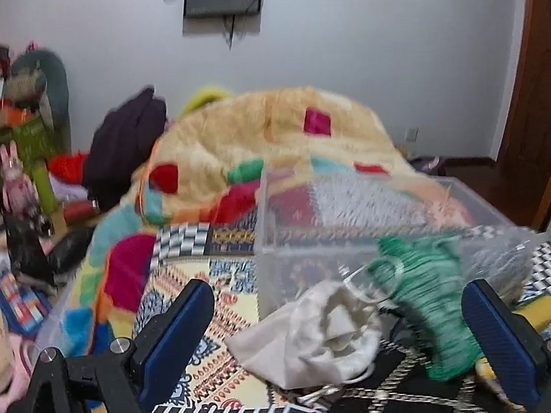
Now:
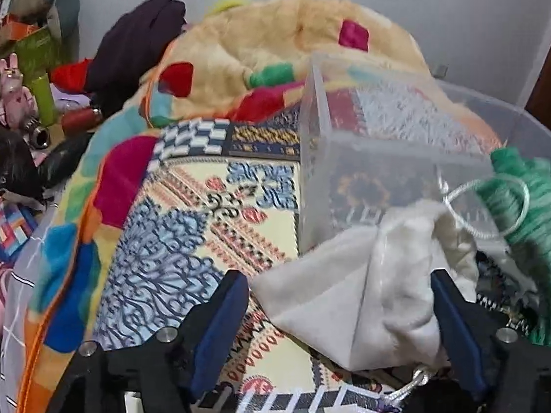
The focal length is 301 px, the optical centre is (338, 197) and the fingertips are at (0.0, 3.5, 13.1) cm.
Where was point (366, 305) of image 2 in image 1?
[287, 346]
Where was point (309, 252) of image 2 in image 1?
[262, 320]
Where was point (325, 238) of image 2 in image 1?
[273, 311]
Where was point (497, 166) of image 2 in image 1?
[383, 250]
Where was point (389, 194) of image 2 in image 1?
[331, 273]
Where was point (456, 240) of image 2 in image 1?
[358, 305]
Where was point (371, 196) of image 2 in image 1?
[315, 277]
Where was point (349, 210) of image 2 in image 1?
[297, 290]
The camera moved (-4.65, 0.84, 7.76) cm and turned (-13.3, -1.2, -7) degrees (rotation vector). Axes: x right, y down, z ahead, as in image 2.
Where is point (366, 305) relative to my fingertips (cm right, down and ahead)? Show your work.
In image 1: (287, 346)
Lens distortion: too large to triangulate
Depth ≈ 10.5 cm
Right of the camera ≈ 1.0 cm
Down from the camera ≈ 4.0 cm
From the fingertips = (right, down, depth) - fingertips = (1.0, 4.0, 10.5) - (0.0, 3.5, 13.1) = (1.0, 0.5, -2.6) cm
Between the fingers? maybe
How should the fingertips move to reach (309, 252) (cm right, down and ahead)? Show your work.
In image 1: (262, 320)
Lens distortion: too large to triangulate
Depth ≈ 13.7 cm
Right of the camera = (x - centre x) × depth / focal length = (309 - 338) × 13.7 / 301 = -1.3 cm
Down from the camera = (y - centre y) × depth / focal length = (252 - 197) × 13.7 / 301 = 2.5 cm
From the fingertips = (right, down, depth) - fingertips = (-1.3, 2.5, 13.7) - (0.0, 3.5, 13.1) = (-1.3, -1.0, 0.6) cm
Between the fingers? maybe
